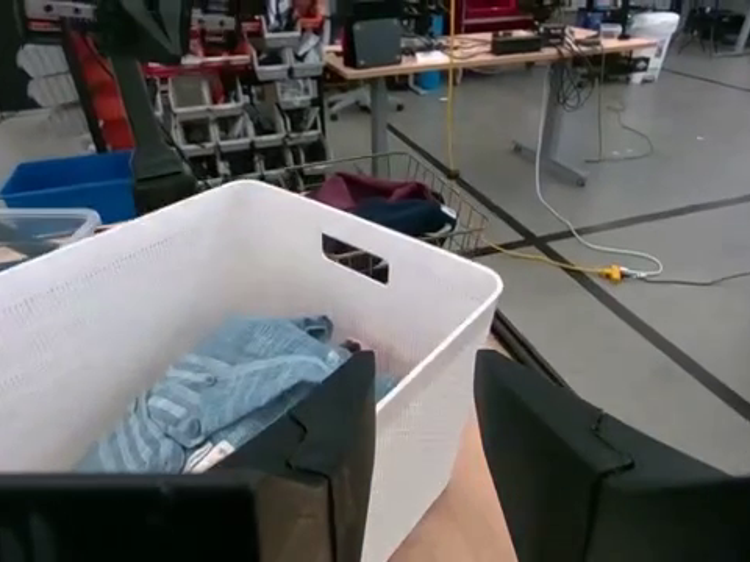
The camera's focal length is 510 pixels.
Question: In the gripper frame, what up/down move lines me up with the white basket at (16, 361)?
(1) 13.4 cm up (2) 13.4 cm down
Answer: (2)

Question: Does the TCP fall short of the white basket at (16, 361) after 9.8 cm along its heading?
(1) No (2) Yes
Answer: (2)

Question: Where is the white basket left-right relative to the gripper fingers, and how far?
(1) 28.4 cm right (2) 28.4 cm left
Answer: (2)

